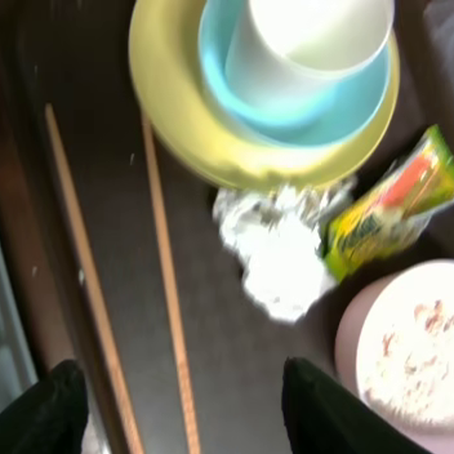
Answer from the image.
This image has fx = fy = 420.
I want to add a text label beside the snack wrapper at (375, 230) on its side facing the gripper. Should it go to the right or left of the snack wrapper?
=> left
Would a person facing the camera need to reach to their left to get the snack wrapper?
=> yes
